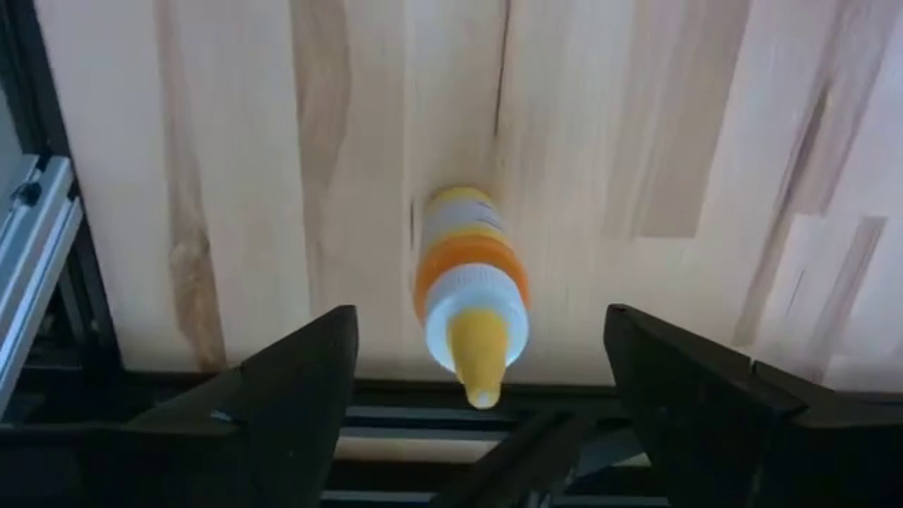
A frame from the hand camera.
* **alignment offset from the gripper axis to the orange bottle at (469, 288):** Left: 0.5 centimetres and up: 0.4 centimetres.
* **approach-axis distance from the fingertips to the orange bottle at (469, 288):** 1.7 centimetres.
